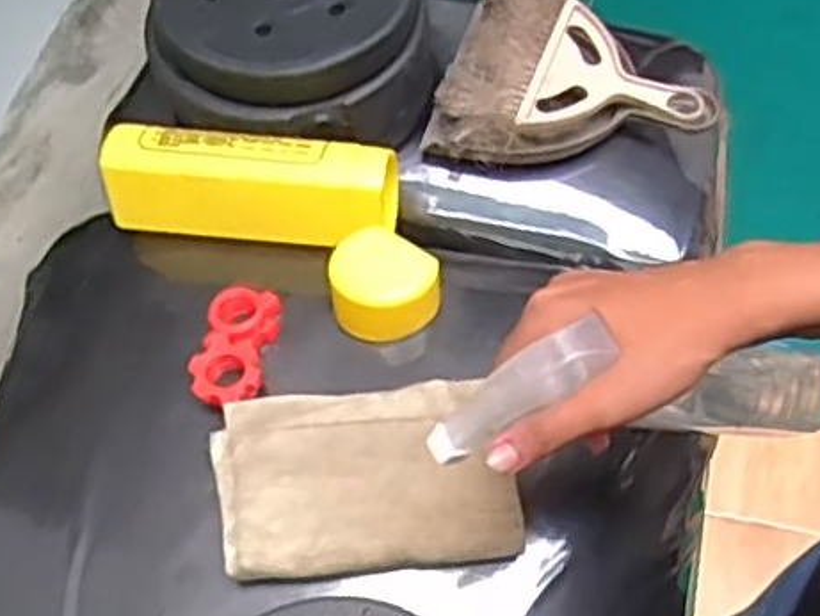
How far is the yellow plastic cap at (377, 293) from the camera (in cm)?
63.7
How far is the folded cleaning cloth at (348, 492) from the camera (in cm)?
57.9
